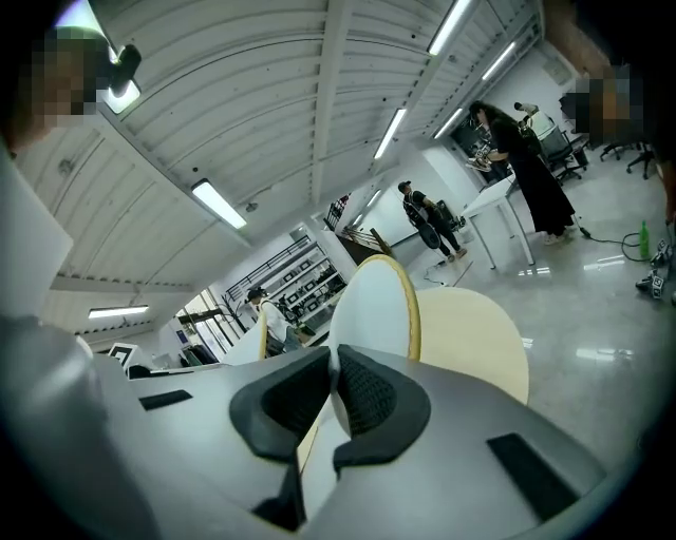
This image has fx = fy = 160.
Work out how far pixel [280, 170] is from the camera's viewpoint.
[A] 4 feet [B] 2 feet [C] 8 feet [D] 15 feet
[C]
Depth estimate for pixel [355, 156], please.
[A] 23 feet [B] 3 feet [C] 5 feet [D] 11 feet
[D]
Pixel [241, 181] is how far from pixel [307, 258]?
[A] 15 feet [B] 3 feet [C] 7 feet
[C]
For this image, determine the depth of pixel [206, 189].
[A] 9 feet [B] 4 feet
[B]
Judging from the image, how far is pixel [280, 170] from pixel [464, 174]?
[A] 18 feet [B] 29 feet [C] 7 feet [D] 11 feet
[A]
is pixel [307, 258] nearer to camera compared to pixel [241, 181]
[A] No [B] Yes
[A]
Say the depth of pixel [464, 174].
[A] 13 feet [B] 22 feet
[A]
